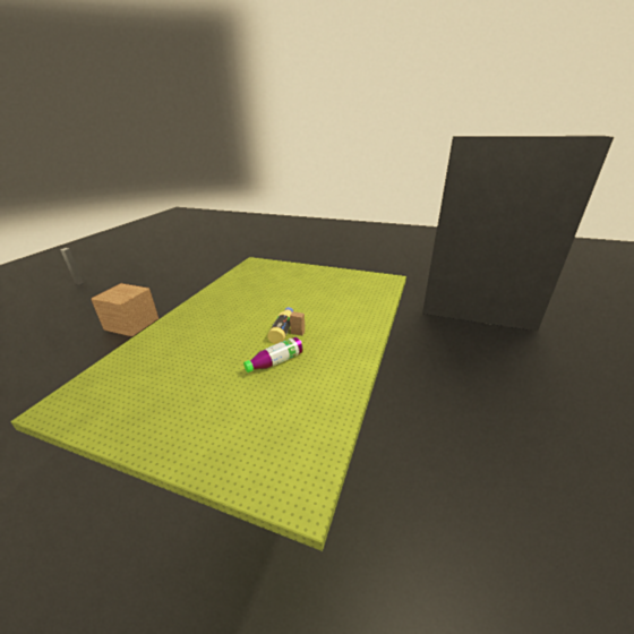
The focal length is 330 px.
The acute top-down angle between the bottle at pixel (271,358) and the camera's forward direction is 55°.
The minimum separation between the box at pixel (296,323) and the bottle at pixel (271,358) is 6.5 centimetres.
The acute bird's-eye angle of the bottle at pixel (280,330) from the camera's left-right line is 79°.
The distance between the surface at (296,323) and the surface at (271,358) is 17.2 centimetres.
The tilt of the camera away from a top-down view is 59°.
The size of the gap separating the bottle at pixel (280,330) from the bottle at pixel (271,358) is 3.0 centimetres.
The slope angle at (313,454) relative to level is 0°.
